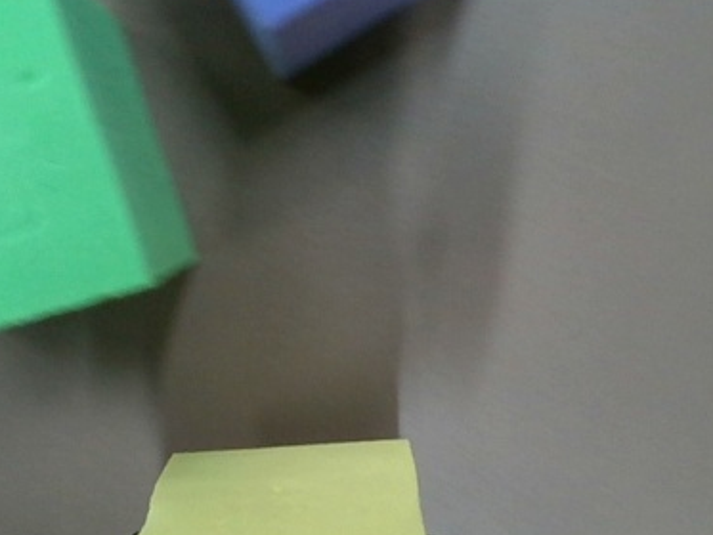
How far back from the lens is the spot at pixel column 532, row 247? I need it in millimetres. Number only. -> 199
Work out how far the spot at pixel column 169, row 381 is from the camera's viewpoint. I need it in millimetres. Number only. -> 195
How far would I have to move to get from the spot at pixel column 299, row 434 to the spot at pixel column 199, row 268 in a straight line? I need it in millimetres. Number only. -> 52
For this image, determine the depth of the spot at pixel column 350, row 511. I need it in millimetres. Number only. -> 138
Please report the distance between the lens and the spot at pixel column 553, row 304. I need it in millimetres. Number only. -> 201
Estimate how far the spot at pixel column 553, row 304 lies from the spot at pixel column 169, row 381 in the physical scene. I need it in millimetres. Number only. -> 105
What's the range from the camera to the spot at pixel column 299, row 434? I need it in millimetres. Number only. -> 199
